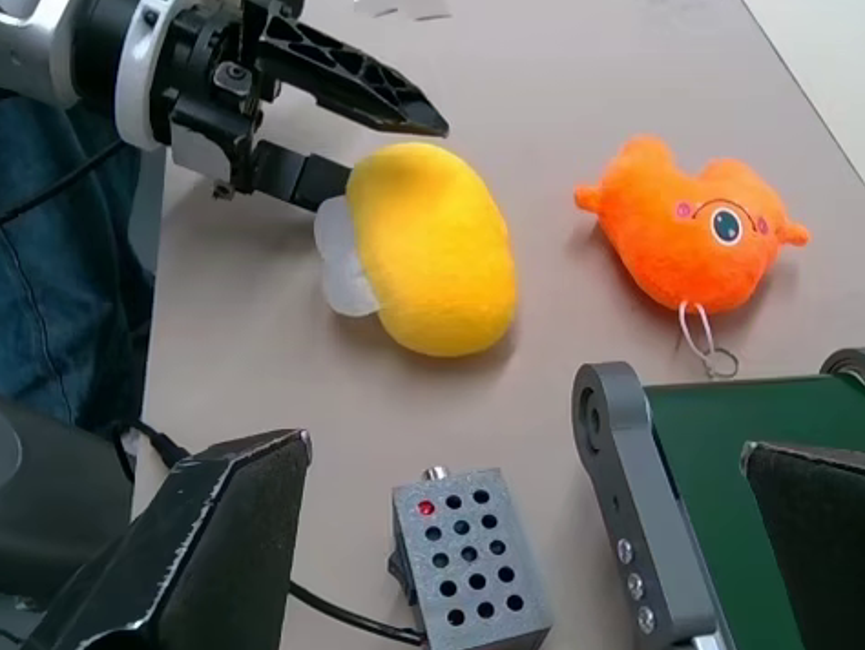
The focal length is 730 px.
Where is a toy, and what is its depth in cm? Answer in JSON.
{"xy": [415, 245], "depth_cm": 29.3}
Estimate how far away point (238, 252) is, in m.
0.332
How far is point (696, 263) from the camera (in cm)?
31.3
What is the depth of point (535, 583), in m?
0.231
